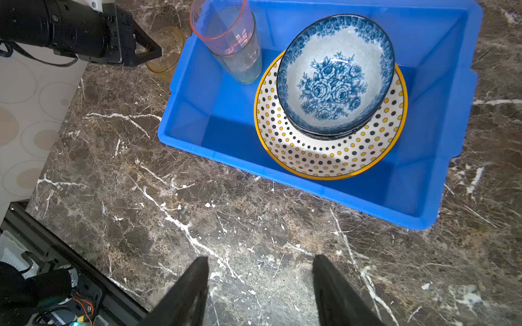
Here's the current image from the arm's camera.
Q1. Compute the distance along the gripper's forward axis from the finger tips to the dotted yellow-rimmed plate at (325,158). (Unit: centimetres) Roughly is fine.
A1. around 18 cm

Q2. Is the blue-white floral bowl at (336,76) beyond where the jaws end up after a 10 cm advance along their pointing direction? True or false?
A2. true

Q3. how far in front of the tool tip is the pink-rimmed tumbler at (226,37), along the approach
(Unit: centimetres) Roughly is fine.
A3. around 23 cm

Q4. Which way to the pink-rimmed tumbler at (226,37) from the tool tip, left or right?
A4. left

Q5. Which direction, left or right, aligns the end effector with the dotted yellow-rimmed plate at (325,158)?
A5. right

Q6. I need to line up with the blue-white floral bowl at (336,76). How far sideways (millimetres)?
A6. right: 100 mm

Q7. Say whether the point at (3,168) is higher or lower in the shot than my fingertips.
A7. higher

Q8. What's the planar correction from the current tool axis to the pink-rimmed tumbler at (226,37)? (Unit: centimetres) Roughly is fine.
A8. left: 4 cm, then up: 12 cm

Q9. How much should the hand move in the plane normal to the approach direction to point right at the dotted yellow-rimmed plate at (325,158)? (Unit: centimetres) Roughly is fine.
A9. right: 10 cm, then down: 3 cm

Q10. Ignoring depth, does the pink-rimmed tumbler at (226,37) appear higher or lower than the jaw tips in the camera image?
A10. higher

